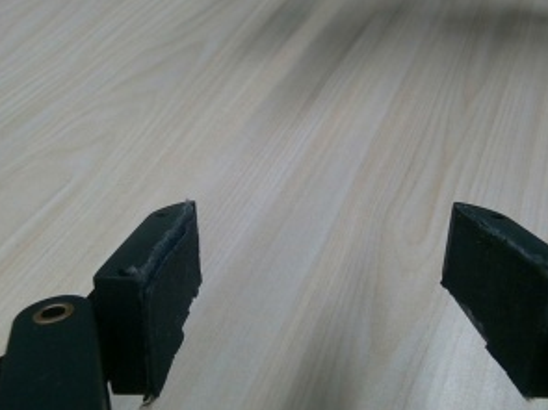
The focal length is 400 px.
what depth is point [208, 347] at
I need it in cm.
14.9
Is the distance from the camera to point [212, 264] greater than the distance to point [71, 30]? (Y/N)
N
What's the camera depth reading for point [428, 260]? I need it in cm.
16.8
Give me the depth of point [509, 6]. I need it in cm.
29.0
I want to know how far point [463, 169] is from the camera. I need it in cm.
19.7
Work out how far point [392, 249] is from the camera's viewpoint. I need it in cm.
17.2
Distance of point [212, 264] relative to point [208, 347]? I need it in cm.
3.4
What is the direct line distance between point [71, 30] and point [392, 249]? I need it in cm.
25.6
